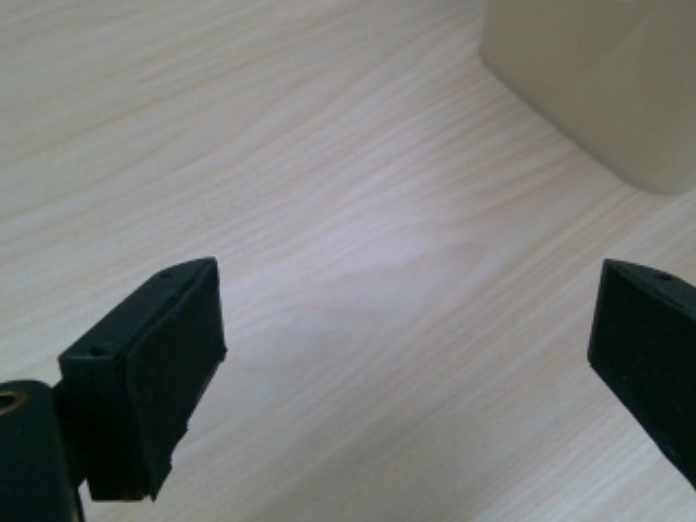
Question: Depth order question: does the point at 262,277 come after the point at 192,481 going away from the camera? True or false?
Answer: True.

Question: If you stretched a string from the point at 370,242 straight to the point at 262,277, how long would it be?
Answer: ~5.0 centimeters.

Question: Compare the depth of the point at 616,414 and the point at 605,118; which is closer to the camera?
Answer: The point at 616,414.

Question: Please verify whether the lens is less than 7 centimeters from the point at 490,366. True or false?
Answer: False.

